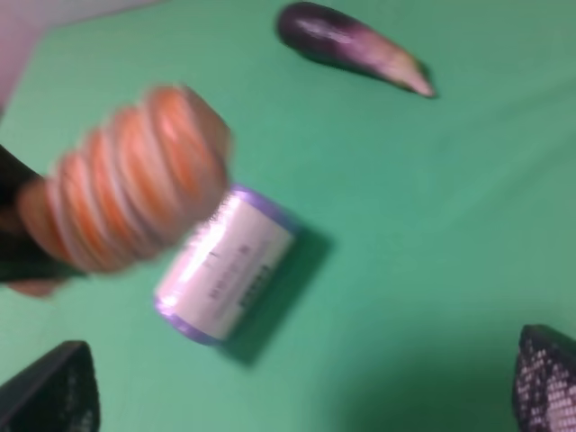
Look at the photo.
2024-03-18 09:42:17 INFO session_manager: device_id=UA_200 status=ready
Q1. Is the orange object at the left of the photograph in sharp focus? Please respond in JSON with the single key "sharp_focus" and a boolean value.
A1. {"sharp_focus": false}

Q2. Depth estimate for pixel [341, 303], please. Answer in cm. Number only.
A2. 39.3

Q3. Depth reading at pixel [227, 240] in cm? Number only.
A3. 39.2

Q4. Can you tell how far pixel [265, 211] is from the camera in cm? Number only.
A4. 39.4

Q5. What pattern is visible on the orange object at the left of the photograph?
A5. Pale bands across it

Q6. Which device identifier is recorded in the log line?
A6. The recorded device identifier is UA_200.

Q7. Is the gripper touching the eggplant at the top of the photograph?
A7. No, it is not.

